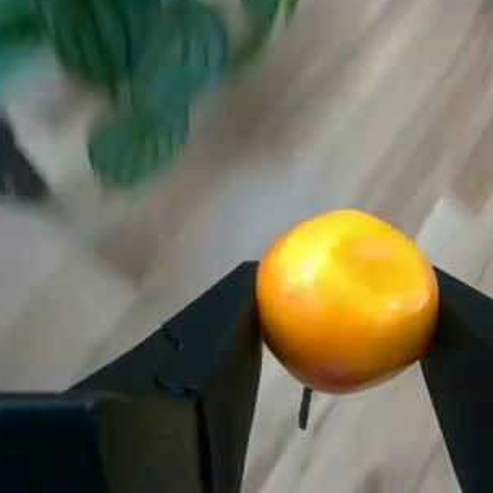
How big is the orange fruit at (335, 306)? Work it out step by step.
Physical size ≈ 3.2 cm
Edges: (272, 351), (419, 249)
Size in pixels = √((419 − 272)² + (351 − 249)²) = 179 px
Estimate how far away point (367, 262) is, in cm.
8.9
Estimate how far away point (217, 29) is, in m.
0.267
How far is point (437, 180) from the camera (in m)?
0.379
